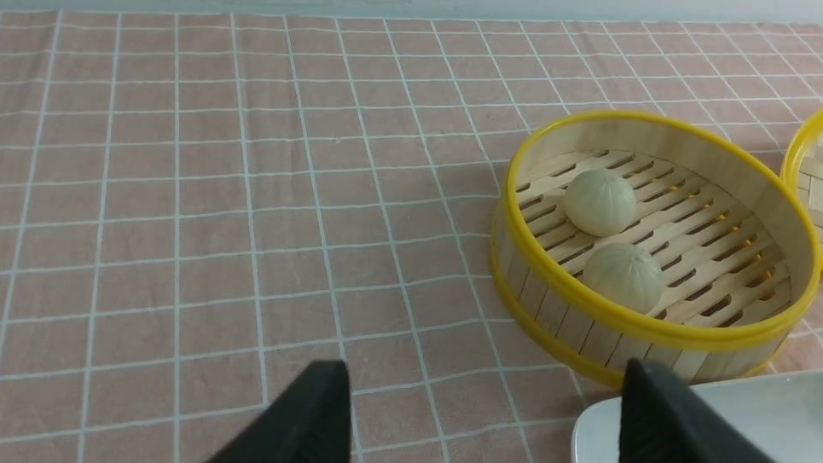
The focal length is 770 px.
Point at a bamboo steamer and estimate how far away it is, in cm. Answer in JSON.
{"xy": [722, 226], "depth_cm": 59.6}
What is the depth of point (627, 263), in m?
0.50
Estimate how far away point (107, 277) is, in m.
0.49
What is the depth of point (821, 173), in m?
0.67
